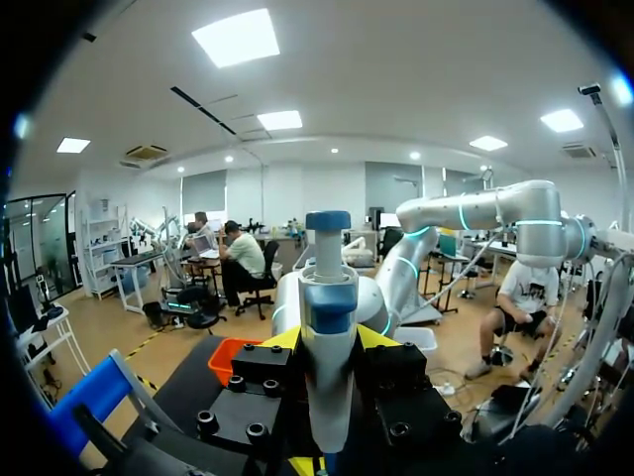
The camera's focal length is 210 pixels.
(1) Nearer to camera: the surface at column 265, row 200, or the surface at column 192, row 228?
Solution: The surface at column 192, row 228.
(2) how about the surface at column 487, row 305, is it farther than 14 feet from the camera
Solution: No.
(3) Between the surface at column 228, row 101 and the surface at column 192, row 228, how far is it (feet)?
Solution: ~8 feet.
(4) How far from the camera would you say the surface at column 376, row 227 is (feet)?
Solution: ~16 feet.
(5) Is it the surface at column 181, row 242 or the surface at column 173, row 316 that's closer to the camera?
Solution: The surface at column 173, row 316.
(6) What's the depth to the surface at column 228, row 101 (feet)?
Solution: ~6 feet.
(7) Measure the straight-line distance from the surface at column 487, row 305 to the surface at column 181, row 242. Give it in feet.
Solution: ~15 feet.
